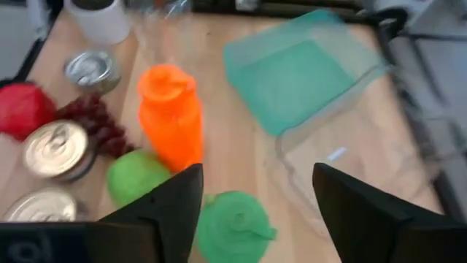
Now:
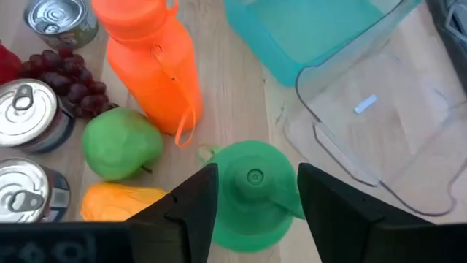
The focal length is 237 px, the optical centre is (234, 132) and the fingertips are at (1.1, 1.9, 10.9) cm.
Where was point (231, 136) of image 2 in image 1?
[225, 177]
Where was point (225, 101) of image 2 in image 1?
[222, 143]
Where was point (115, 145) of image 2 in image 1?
[136, 182]
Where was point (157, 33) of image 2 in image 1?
[179, 107]
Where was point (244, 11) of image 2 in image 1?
[241, 76]
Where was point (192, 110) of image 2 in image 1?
[196, 156]
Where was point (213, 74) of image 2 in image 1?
[212, 121]
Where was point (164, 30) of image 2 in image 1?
[183, 104]
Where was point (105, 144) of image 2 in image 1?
[128, 180]
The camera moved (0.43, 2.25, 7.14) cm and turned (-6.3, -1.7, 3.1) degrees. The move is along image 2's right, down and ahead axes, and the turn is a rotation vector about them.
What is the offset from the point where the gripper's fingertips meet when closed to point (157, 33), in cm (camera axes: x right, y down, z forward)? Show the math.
In image 1: (179, 107)
Lens distortion: small
Corrected for the turn = (179, 107) rotated by (6.3, 1.7, -3.1) degrees = (183, 83)
Parallax in y = 83 - 33 = 50 px
Pixels from centre = 83 - 132 = -49 px
Depth = (focal length * move down - pixels from centre * move ahead) / parallax = (237 * 2.25 - (-49) * 7.14) / 50 = (533.25 - (-349.86)) / 50 = 883.11 / 50 = 17.7 cm
Right of the camera = (x - centre x) * depth / focal length = (157 - 234) * 17.7 / 237 = -5.8 cm
Down from the camera = (y - centre y) * depth / focal length = (33 - 132) * 17.7 / 237 = -7.4 cm
Offset = (right, down, depth) - fingertips = (-5.8, -7.4, 17.7) - (1.1, 1.9, 10.9) = (-6.9, -9.3, 6.8) cm
Is that point where the fingertips would close? no
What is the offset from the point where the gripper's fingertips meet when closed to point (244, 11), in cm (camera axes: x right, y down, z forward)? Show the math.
In image 1: (241, 76)
Lens distortion: small
Corrected for the turn = (241, 76) rotated by (6.3, 1.7, -3.1) degrees = (245, 47)
Parallax in y = 47 - 11 = 36 px
Pixels from centre = 47 - 132 = -85 px
Depth = (focal length * move down - pixels from centre * move ahead) / parallax = (237 * 2.25 - (-85) * 7.14) / 36 = (533.25 - (-606.9)) / 36 = 1140.15 / 36 = 31.7 cm
Right of the camera = (x - centre x) * depth / focal length = (244 - 234) * 31.7 / 237 = 1.3 cm
Down from the camera = (y - centre y) * depth / focal length = (11 - 132) * 31.7 / 237 = -16.2 cm
Offset = (right, down, depth) - fingertips = (1.3, -16.2, 31.7) - (1.1, 1.9, 10.9) = (0.2, -18.1, 20.8) cm
Is that point where the fingertips would close? no
